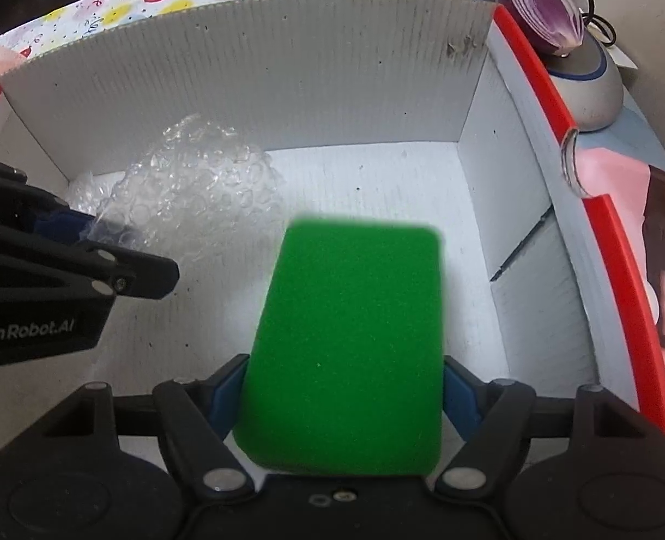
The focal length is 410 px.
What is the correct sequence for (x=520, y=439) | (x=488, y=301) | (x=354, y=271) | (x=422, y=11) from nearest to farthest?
(x=520, y=439)
(x=354, y=271)
(x=422, y=11)
(x=488, y=301)

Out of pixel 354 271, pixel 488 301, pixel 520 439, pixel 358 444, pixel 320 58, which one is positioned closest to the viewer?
pixel 520 439

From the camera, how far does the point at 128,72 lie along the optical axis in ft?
0.573

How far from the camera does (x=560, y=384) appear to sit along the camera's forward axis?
0.446 ft

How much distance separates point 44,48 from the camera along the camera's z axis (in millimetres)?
329

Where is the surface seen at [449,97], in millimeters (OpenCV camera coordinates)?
(66, -99, 211)

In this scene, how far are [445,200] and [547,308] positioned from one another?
0.346ft

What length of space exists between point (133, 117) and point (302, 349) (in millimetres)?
172

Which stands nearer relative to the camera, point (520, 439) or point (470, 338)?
point (520, 439)

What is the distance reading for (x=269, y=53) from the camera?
7.10 inches

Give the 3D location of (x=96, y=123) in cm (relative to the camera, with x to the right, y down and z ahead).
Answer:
(-14.1, -8.6, 20.1)

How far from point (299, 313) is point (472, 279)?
118mm

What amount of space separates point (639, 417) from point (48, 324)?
139 mm

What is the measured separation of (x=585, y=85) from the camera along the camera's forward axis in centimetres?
24.3

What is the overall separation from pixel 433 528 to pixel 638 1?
0.507 m

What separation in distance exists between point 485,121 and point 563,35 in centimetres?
12.3

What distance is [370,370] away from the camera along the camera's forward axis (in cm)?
12.4

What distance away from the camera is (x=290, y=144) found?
24.4cm

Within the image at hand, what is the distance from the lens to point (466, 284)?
21.3 centimetres

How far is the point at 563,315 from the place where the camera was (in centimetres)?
13.3

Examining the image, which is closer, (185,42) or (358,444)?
(358,444)

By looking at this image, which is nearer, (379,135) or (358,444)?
(358,444)

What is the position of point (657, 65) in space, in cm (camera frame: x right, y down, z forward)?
(33.6, -21.4, 27.9)
